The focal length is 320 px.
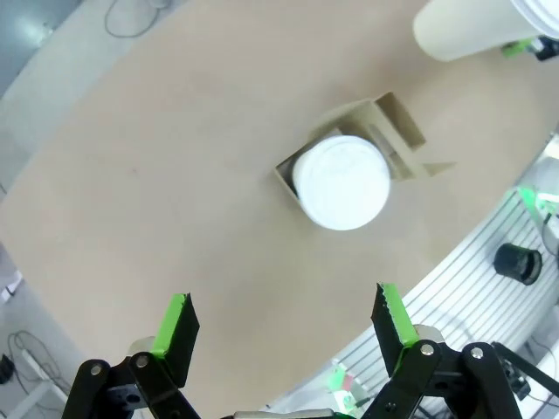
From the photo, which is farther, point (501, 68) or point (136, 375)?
point (501, 68)

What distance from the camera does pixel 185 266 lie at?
460 millimetres

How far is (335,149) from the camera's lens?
0.273 meters

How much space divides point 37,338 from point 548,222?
88.26 inches

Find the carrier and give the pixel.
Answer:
(384, 145)

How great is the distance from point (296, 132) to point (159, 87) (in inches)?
8.77

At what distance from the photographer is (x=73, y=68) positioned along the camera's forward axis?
1269 mm

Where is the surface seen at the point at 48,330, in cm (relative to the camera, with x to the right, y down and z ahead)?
(-123.5, 62.2, 129.2)

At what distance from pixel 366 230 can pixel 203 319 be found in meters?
0.289

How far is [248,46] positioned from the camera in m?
0.437

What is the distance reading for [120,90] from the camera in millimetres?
433

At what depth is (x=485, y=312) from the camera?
2.109ft

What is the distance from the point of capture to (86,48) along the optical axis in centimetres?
126.4

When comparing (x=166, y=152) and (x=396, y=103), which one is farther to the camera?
(x=166, y=152)

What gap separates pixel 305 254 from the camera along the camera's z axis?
467 millimetres

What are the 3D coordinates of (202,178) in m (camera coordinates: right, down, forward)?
(-0.112, -0.052, 0.451)

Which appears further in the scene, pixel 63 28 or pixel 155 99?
pixel 63 28

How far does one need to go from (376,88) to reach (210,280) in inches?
15.38
